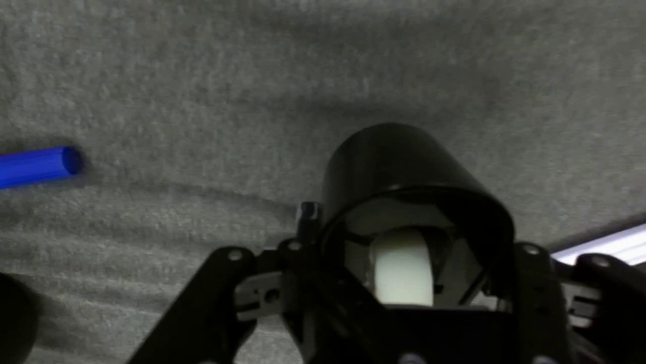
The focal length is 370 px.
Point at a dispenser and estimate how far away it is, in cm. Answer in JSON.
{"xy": [393, 156], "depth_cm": 14.5}
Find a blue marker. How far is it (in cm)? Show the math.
Pixel: (35, 167)
Edges: (38, 150), (42, 182)
Size in pixels = √((42 − 38)² + (182 − 150)²) = 32 px
Real size ≈ 1.7 cm
Depth = focal length × real size / size in pixels = 370 × 1.7 / 32 = 19.7 cm
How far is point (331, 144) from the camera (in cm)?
21.1
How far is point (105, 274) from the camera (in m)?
0.237
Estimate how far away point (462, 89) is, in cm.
20.4
